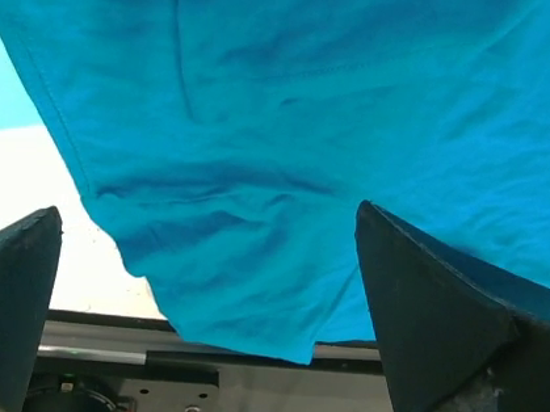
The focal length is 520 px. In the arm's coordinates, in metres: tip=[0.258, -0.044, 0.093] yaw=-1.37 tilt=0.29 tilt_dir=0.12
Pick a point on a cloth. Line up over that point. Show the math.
Cloth: at (264, 34)
Going straight down, the gripper lands at: (203, 93)
Offset right in the picture ≈ 0.025 m
Offset up in the picture ≈ 0.026 m
Picture right, in the arm's axes = (cos(yaw), sin(yaw)) = (cos(-1.37), sin(-1.37)) = (0.199, -0.980)
Picture up, in the arm's axes = (-sin(yaw), cos(yaw)) = (0.980, 0.199)
Move = offset right × picture right + offset up × picture up = 0.025 × (0.199, -0.980) + 0.026 × (0.980, 0.199) = (0.030, -0.019) m
Goal = tip + move = (0.258, -0.044) + (0.030, -0.019) = (0.288, -0.063) m
Distance to move = √(0.030² + (-0.019)²) = 0.036 m
Lined up to begin with (within 0.02 m)? 0.036 ≥ 0.02, so no
